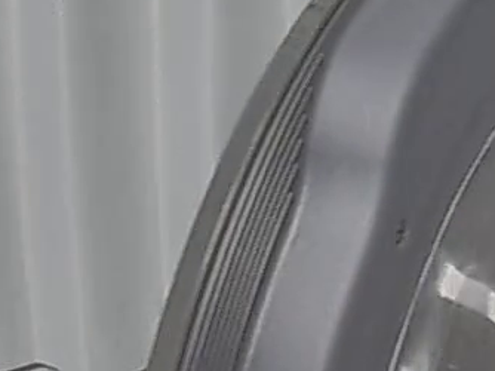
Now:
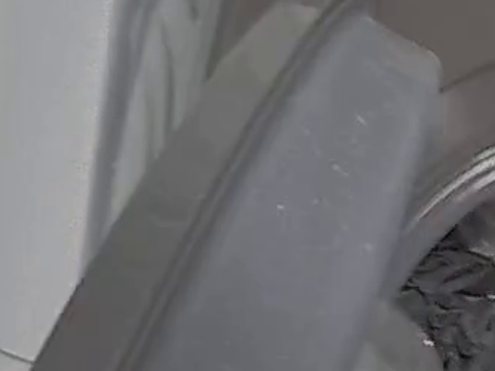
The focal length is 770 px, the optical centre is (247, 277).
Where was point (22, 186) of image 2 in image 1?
hidden
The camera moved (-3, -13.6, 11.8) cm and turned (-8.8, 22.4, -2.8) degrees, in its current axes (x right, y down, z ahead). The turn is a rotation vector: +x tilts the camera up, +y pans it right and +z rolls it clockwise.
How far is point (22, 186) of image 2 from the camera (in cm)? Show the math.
Same point in image 1: hidden, so can't triangulate
Depth by eye: about 95.7 cm
